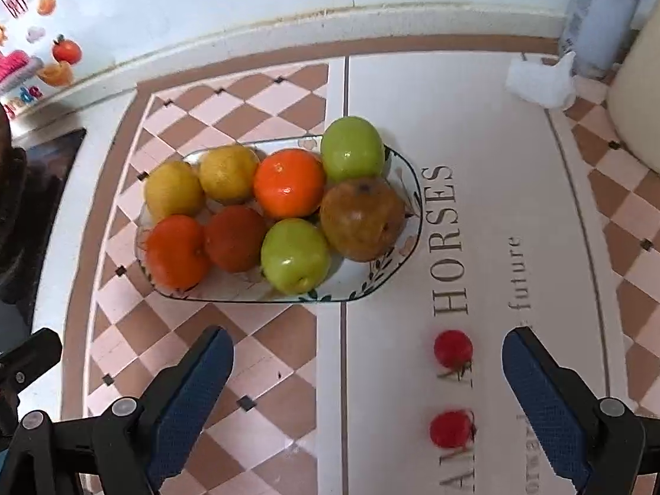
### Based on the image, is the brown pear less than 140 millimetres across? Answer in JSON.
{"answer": true}

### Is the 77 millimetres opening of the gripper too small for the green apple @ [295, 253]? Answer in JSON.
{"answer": false}

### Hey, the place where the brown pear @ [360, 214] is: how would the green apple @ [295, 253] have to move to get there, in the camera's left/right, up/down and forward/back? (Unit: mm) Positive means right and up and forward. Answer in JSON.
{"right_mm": 48, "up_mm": 29, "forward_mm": -5}

